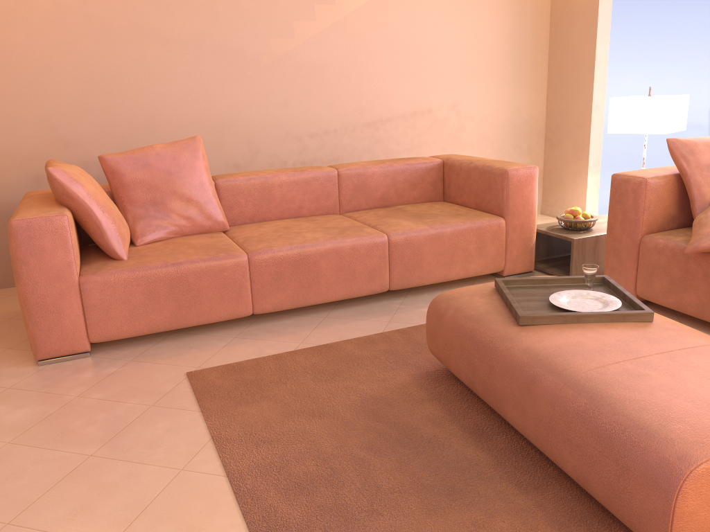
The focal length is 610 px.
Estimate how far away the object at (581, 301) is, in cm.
216.5
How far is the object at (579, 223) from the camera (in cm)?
368.5
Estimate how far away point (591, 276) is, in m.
2.29
